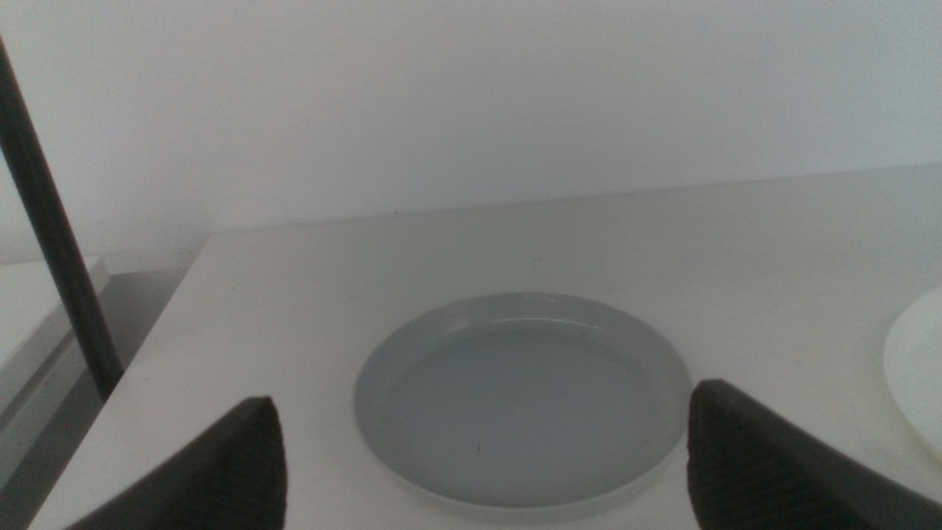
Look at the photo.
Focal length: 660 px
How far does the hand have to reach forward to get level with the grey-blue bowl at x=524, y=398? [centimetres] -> 22.9
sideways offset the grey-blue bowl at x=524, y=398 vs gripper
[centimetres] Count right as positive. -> 2.7
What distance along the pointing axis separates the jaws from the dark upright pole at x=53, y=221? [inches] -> 11.0
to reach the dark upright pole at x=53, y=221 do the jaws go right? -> No
